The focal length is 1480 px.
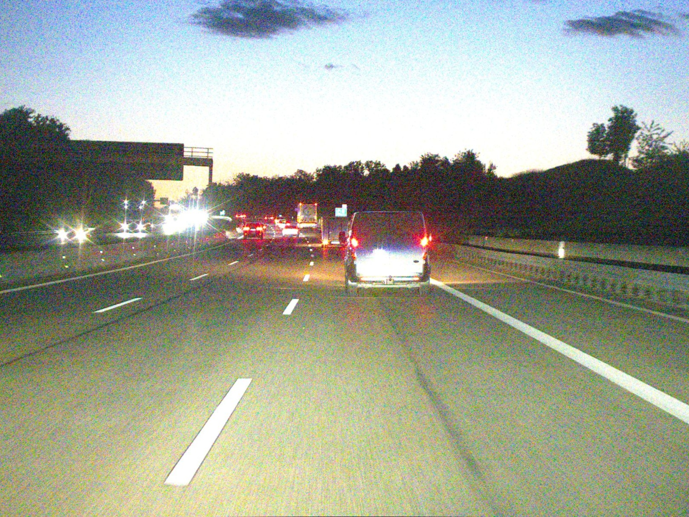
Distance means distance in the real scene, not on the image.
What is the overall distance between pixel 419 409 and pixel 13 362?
6141 mm

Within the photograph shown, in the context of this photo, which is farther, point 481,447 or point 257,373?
point 257,373

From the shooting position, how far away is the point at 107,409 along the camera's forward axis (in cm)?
1281

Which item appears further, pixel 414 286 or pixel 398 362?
pixel 414 286

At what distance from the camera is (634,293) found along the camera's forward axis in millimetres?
34174

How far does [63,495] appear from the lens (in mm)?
8663

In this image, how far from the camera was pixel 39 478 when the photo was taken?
364 inches

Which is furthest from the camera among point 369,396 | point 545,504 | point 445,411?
point 369,396

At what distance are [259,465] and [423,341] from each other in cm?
1086

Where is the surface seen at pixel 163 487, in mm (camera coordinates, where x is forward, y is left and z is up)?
(8980, 1101, -1379)

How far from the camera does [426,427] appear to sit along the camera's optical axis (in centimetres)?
1169

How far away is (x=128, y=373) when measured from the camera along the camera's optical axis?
15927 mm

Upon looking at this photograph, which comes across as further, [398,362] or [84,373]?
[398,362]

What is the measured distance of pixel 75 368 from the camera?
646 inches

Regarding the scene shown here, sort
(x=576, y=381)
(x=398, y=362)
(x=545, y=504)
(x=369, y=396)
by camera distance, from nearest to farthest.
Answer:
(x=545, y=504)
(x=369, y=396)
(x=576, y=381)
(x=398, y=362)

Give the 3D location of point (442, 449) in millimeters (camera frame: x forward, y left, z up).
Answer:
(10543, -696, -1351)

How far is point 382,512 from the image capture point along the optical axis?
8.19 m

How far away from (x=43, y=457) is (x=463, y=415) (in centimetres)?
387

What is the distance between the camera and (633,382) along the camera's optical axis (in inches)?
594

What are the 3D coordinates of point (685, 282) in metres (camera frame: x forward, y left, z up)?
(27.77, -6.41, -0.46)

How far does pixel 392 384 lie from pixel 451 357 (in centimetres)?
312

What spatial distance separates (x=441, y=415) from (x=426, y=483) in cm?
343

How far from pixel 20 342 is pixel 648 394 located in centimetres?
937
